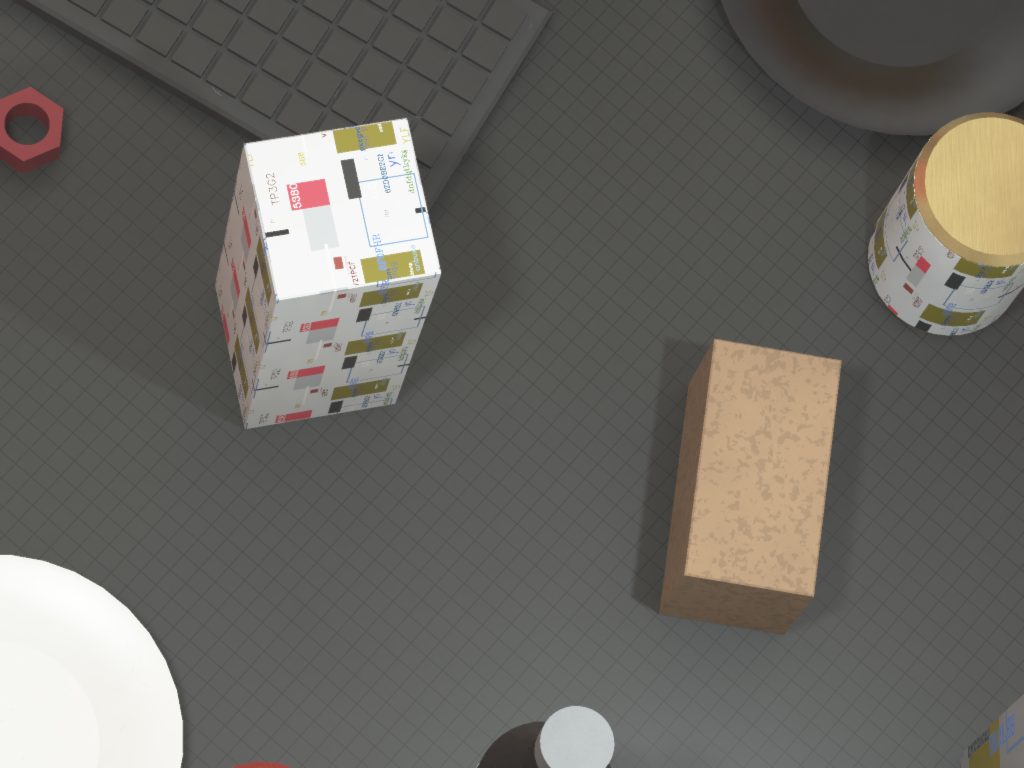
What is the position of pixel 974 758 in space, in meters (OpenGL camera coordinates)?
(0.209, -0.169, -1.981)

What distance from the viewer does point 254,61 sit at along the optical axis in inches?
80.65

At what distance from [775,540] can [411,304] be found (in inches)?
8.09

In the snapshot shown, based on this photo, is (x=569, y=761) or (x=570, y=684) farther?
(x=570, y=684)

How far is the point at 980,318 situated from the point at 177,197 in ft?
1.243

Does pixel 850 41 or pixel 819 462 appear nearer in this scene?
pixel 819 462

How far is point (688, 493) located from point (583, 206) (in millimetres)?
166

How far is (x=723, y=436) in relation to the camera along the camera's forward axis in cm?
196.6

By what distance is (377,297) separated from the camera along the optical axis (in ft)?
6.102

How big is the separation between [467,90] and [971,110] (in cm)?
24.2

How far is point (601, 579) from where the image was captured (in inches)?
79.25

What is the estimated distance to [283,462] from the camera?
2010 mm

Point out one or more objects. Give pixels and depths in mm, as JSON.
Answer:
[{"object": "can", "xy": [955, 229], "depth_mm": 1968}]

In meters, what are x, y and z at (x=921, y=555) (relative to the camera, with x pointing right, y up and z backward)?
(0.190, -0.080, -2.036)

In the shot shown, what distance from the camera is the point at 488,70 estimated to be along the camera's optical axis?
2064mm

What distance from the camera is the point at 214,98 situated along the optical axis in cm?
204.4

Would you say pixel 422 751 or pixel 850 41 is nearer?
pixel 422 751

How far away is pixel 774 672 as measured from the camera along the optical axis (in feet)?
6.596
